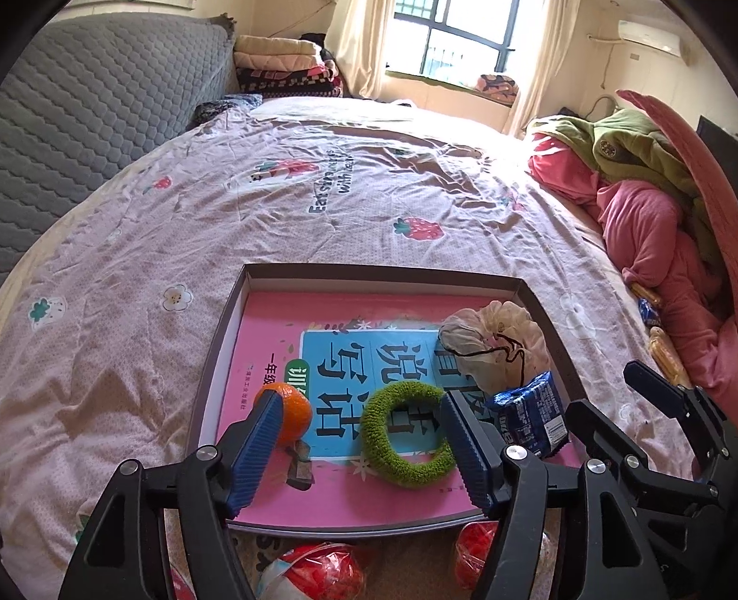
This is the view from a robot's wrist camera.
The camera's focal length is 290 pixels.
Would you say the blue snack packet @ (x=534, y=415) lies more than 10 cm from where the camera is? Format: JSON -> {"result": true}
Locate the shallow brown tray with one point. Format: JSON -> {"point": [219, 373]}
